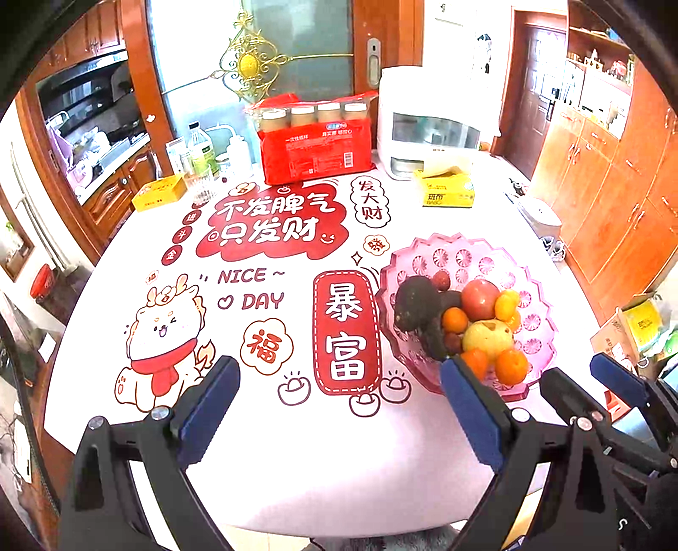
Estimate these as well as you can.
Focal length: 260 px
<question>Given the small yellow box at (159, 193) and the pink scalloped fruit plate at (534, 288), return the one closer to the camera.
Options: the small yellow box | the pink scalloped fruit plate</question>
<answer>the pink scalloped fruit plate</answer>
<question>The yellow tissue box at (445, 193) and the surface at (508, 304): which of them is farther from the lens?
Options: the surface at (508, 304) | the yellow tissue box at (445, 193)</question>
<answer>the yellow tissue box at (445, 193)</answer>
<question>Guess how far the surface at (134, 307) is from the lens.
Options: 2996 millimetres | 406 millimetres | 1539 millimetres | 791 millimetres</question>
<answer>406 millimetres</answer>
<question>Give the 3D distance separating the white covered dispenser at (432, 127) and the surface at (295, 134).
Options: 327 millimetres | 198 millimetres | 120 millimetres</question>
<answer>327 millimetres</answer>
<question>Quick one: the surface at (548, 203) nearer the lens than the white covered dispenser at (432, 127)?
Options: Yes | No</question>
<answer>No</answer>
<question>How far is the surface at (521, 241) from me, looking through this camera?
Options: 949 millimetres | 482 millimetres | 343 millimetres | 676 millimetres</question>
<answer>482 millimetres</answer>
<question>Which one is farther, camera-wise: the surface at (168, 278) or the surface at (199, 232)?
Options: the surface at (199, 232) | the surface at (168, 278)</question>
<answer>the surface at (199, 232)</answer>
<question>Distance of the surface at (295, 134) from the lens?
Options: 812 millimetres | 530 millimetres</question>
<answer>530 millimetres</answer>
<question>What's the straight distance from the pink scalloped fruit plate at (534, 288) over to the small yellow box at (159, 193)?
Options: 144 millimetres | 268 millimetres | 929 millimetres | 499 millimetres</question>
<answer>929 millimetres</answer>
